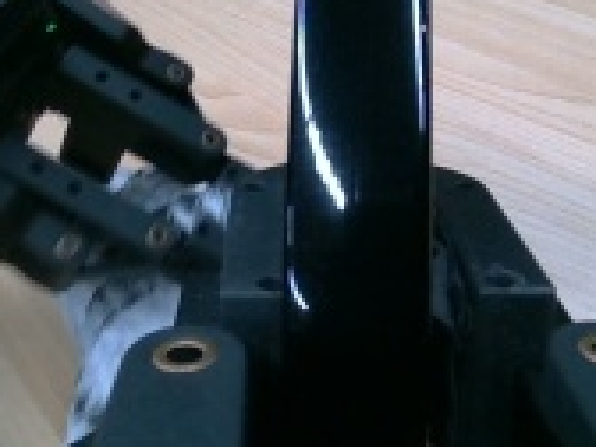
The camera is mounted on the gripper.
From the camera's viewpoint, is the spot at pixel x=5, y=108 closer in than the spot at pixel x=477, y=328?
no
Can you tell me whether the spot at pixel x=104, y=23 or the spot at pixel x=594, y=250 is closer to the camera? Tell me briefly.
Going with the spot at pixel x=104, y=23.
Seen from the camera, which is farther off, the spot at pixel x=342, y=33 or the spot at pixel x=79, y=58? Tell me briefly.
Looks like the spot at pixel x=79, y=58.
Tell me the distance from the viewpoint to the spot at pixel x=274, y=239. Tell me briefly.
Somewhere near 0.089 m.
